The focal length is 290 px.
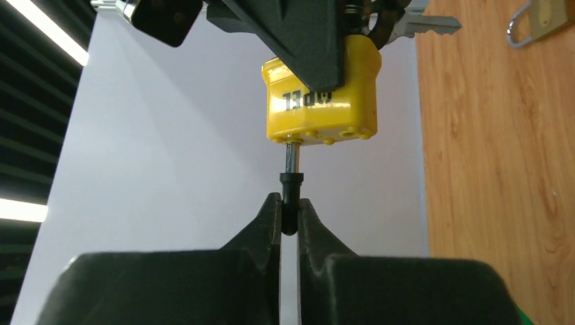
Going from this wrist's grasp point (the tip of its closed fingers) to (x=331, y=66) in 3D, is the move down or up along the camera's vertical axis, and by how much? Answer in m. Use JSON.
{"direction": "up", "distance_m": 0.055}

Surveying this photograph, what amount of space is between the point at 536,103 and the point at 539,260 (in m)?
0.199

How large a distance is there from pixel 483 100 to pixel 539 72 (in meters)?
0.114

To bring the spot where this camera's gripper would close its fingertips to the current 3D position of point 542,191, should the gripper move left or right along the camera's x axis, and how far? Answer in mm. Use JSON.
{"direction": "right", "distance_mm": 311}

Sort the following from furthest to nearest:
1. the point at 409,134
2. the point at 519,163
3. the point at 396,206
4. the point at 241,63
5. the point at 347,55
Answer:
the point at 241,63 > the point at 409,134 > the point at 396,206 > the point at 519,163 > the point at 347,55

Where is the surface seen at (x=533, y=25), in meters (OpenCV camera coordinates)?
(0.305, -0.178, 0.367)

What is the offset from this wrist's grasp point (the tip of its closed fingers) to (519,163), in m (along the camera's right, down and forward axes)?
(0.313, -0.021, 0.249)

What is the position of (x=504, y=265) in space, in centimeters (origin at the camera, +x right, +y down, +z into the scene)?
(30.5, 14.4, 41.6)

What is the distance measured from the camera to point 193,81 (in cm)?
78.3

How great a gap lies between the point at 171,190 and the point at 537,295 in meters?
0.697

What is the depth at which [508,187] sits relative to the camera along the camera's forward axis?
0.415m

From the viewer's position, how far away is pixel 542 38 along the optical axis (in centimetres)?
36.4

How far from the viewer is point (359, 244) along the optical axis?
0.680m

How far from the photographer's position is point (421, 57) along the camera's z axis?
75.7 centimetres

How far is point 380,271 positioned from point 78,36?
9.015 ft

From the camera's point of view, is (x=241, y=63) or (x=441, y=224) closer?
(x=441, y=224)

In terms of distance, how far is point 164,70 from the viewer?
0.791 m

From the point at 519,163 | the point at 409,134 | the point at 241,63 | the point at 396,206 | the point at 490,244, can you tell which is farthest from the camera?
the point at 241,63

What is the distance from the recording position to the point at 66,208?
0.691 m

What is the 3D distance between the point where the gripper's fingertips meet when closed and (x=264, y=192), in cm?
56.5

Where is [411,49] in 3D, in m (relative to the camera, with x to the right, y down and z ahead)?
(0.335, -0.329, 0.821)

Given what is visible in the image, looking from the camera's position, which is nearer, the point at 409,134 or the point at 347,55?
the point at 347,55

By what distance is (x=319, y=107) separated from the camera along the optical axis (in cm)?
11.2

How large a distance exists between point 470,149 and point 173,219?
25.17 inches

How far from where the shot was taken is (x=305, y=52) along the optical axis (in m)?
0.110

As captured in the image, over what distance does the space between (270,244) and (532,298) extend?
0.445 meters
